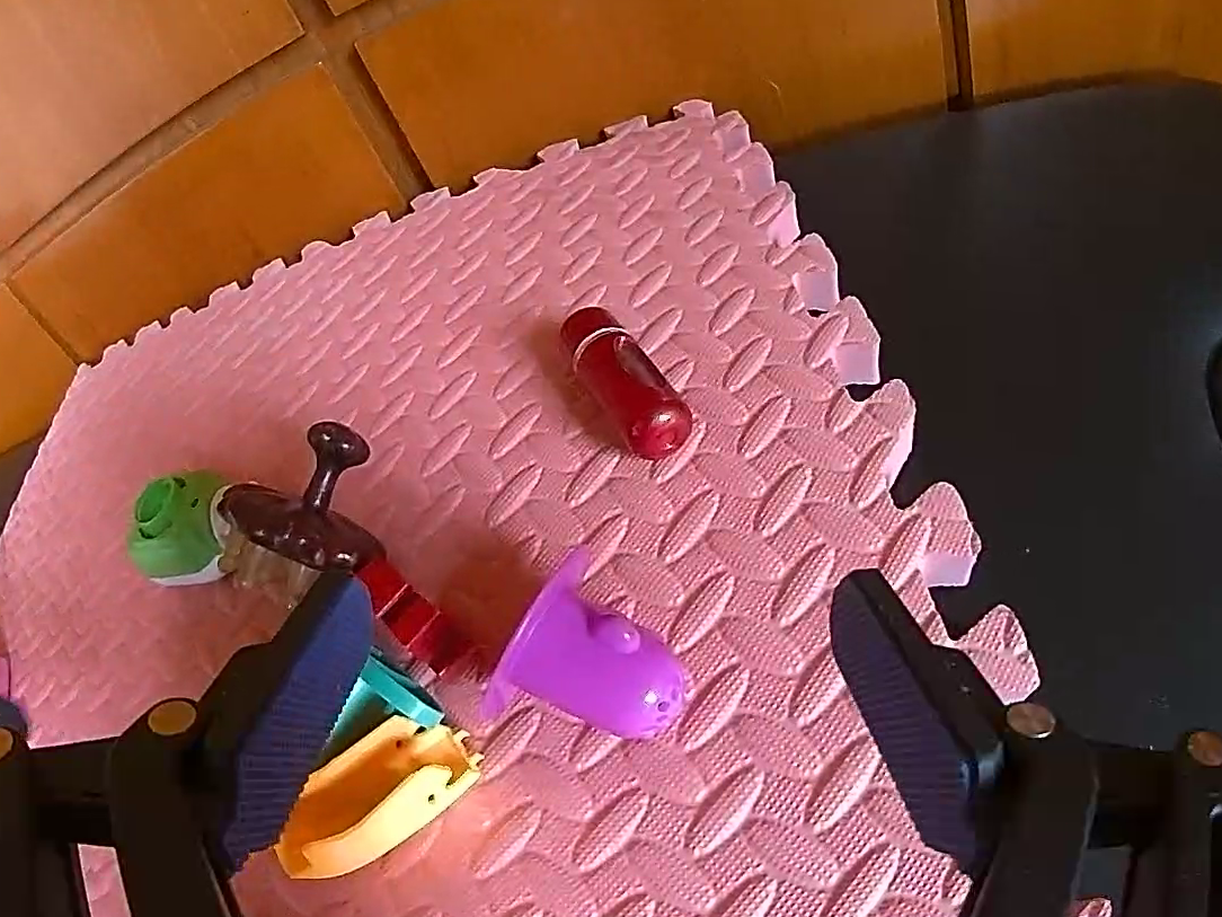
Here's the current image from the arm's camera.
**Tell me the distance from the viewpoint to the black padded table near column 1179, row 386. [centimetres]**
19.2

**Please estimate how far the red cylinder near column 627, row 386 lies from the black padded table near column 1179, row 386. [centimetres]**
21.2

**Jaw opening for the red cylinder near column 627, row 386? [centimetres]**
2.5

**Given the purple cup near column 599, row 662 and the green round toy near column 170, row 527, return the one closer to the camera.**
purple cup

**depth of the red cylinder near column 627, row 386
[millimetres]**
243

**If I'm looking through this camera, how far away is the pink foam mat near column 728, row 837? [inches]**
6.1

